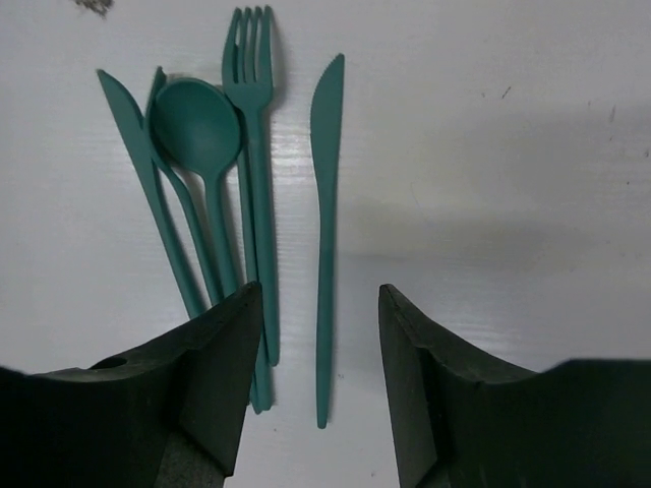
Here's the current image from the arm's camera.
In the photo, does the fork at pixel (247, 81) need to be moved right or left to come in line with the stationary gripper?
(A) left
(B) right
(B) right

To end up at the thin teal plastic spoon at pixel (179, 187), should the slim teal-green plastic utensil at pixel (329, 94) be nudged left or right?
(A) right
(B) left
(B) left

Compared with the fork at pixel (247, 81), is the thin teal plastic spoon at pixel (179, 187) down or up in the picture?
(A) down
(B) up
(A) down

